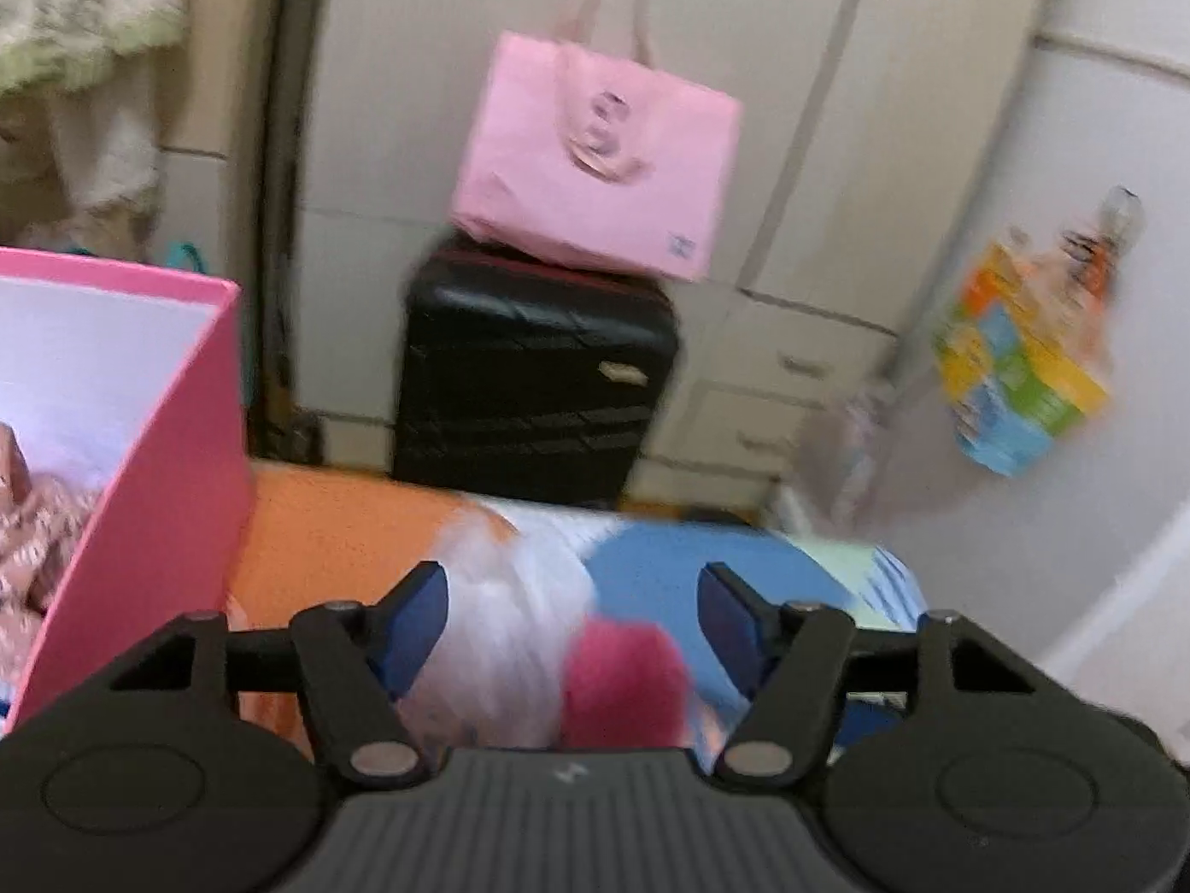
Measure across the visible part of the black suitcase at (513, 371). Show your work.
Actual span ≈ 32.1 cm
Edges: (402, 353), (660, 396)
Span in the image = sqrt((660 - 402)^2 + (396 - 353)^2) = 262 px
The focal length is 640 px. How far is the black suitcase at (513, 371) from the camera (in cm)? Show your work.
Distance = focal length * actual span / span in the image = 640 * 32.1 / 262 = 78.4 cm
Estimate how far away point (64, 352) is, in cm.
18.6
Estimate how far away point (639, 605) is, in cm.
26.4
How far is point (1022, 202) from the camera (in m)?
0.764
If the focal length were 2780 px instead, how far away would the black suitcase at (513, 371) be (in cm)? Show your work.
Distance = focal length * actual span / span in the image = 2780 * 32.1 / 262 = 340.6 cm
